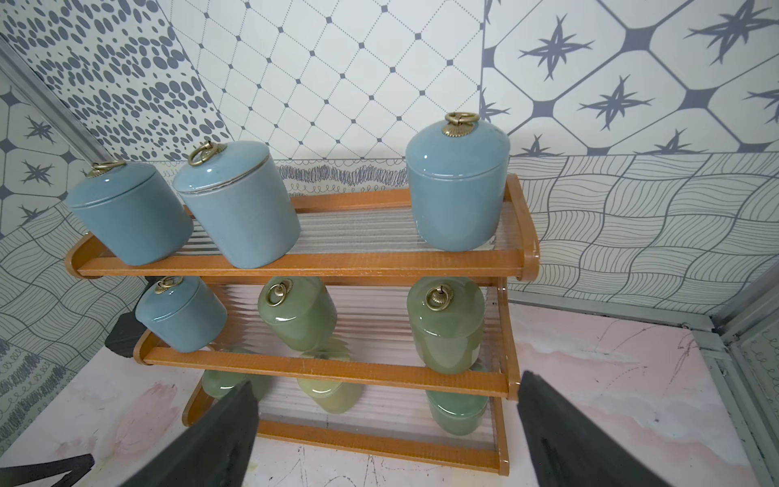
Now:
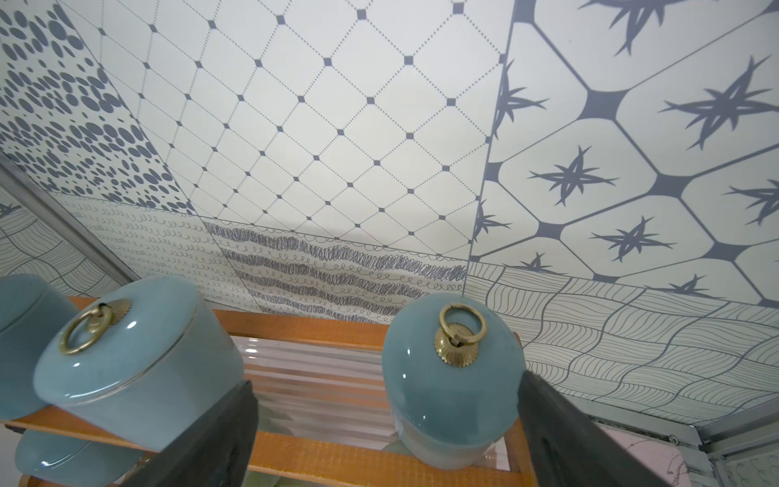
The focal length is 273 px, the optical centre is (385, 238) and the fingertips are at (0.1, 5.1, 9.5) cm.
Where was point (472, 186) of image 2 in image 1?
[472, 76]
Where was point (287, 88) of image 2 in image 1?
[317, 11]
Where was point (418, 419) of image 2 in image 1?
[432, 170]
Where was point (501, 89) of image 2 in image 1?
out of view
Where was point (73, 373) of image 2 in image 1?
[198, 174]
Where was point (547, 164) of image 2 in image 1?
[533, 40]
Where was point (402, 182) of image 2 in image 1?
[414, 84]
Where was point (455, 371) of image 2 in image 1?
[457, 139]
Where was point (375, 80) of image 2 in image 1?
out of view
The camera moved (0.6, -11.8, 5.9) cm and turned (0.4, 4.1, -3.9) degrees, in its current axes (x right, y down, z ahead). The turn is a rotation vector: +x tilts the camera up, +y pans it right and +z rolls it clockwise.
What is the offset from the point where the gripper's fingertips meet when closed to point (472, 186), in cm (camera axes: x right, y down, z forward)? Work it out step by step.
Match in image 1: (472, 76)
Lens distortion: small, but non-square pixels can throw off triangulation
Estimated depth ≈ 26.1 cm
Right of the camera ≈ 8.3 cm
Down from the camera ≈ -4.7 cm
From the fingertips = (right, down, depth) - fingertips = (8.3, -4.7, 26.1) - (0.1, 5.1, 9.5) = (8.2, -9.8, 16.6) cm
Between the fingers? no
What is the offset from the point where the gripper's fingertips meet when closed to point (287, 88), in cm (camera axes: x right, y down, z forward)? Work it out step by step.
Match in image 1: (317, 11)
Lens distortion: small, but non-square pixels can throw off triangulation
Estimated depth ≈ 24.9 cm
Right of the camera ≈ -8.9 cm
Down from the camera ≈ -12.8 cm
From the fingertips = (right, down, depth) - fingertips = (-8.9, -12.8, 24.9) - (0.1, 5.1, 9.5) = (-9.0, -17.9, 15.4) cm
Between the fingers? no
